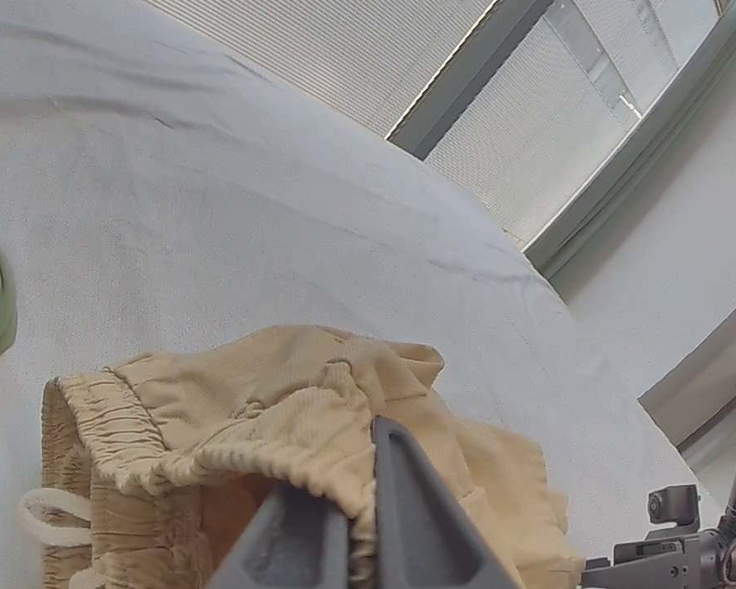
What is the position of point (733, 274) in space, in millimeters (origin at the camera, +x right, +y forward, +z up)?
(1565, 1514, 7)

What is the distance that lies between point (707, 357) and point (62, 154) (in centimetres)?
257.1

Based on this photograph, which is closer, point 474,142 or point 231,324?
point 231,324

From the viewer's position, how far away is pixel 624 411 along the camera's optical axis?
877mm

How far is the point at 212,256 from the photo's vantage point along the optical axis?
37.8 centimetres

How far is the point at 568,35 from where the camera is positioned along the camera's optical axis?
1329 millimetres

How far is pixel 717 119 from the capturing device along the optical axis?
1557 mm

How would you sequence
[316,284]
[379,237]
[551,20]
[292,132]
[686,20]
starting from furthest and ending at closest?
1. [686,20]
2. [551,20]
3. [292,132]
4. [379,237]
5. [316,284]

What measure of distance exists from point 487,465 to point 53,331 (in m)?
0.320

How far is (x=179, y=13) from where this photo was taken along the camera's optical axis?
3.078ft

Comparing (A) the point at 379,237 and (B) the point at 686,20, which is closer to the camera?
(A) the point at 379,237

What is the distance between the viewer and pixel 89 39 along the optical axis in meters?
0.469

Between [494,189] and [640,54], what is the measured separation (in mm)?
930

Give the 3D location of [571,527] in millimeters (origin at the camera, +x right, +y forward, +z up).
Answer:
(225, 440, -269)

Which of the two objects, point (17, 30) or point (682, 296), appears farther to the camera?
point (682, 296)

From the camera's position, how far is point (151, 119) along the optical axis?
45.6 cm

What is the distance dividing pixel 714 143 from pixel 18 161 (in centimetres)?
236.8

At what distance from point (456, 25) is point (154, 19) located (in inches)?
39.51

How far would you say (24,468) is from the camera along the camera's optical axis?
6.80 inches

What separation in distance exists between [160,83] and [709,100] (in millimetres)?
2291

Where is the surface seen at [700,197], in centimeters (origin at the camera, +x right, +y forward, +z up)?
(152.0, 162.5, 36.9)

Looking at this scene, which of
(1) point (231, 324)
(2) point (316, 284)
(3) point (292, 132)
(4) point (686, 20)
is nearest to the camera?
(1) point (231, 324)

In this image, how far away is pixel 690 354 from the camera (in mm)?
1638
